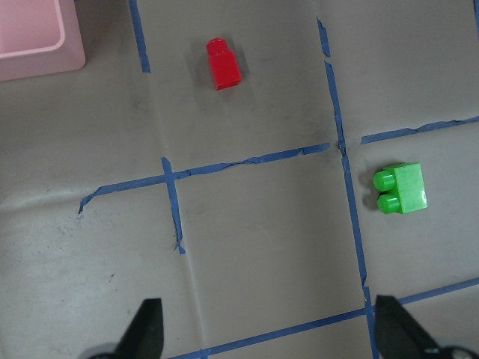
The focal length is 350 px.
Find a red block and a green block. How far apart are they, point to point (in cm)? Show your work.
Red block: at (224, 63), depth ~ 42.1 cm
Green block: at (402, 191), depth ~ 45.8 cm
Offset in the image plane ~ 28.0 cm
Depth offset = 45.8 - 42.1 = 3.7 cm
Straight-line distance = sqrt(offset in the image plane**2 + depth offset**2) = sqrt(28.0**2 + 3.7**2) = 28.2 cm
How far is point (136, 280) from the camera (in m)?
0.452
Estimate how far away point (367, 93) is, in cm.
48.2
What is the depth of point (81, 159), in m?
0.434
